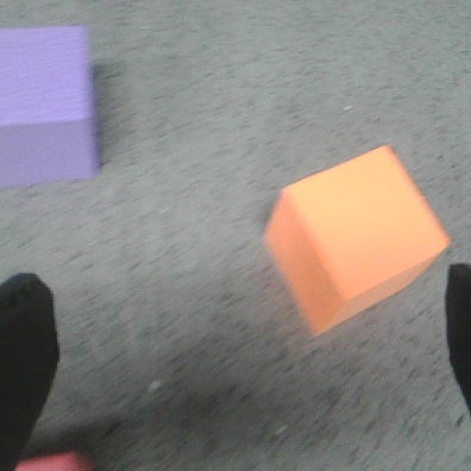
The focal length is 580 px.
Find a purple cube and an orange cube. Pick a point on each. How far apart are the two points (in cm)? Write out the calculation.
Purple cube: pixel (25, 102), depth ≈ 27.7 cm
Orange cube: pixel (357, 233), depth ≈ 26.4 cm
Gap across the image ≈ 16.6 cm
Depth gap = 27.7 − 26.4 = 1.3 cm
Straight-line distance = √(gap across the image² + depth gap²) = √(16.6² + 1.3²) = 16.7 cm
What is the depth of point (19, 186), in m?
0.319
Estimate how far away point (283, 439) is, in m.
0.274
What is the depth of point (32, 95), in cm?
27.9
